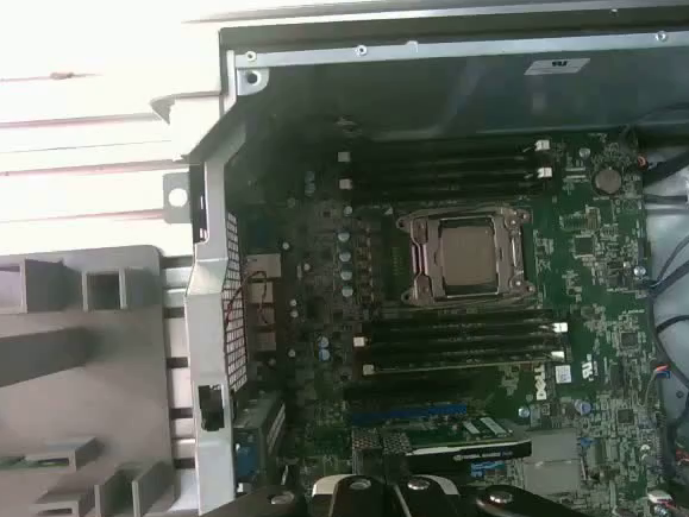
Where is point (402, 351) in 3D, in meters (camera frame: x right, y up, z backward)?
(0.044, -0.070, -0.352)

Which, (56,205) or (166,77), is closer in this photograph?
(166,77)

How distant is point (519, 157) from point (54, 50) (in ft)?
1.248

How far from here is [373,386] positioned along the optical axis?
35.0 cm

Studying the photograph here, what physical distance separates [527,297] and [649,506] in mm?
186

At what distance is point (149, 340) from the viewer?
1.197 feet

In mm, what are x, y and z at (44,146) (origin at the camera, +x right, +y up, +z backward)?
(-240, 89, -379)

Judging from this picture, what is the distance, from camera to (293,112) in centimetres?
29.6

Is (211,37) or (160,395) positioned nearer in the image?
(211,37)

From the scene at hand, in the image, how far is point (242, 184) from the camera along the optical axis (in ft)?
0.972

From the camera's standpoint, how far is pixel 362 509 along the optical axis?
95 mm

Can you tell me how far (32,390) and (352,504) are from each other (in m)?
0.359

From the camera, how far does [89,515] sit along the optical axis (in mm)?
357

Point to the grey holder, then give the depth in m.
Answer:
(43, 361), 0.319 m

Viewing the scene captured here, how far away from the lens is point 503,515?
0.310 ft

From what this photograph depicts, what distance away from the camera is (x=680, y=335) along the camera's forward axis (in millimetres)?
359

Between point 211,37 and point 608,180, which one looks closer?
point 211,37

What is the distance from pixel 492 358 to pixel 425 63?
218 mm
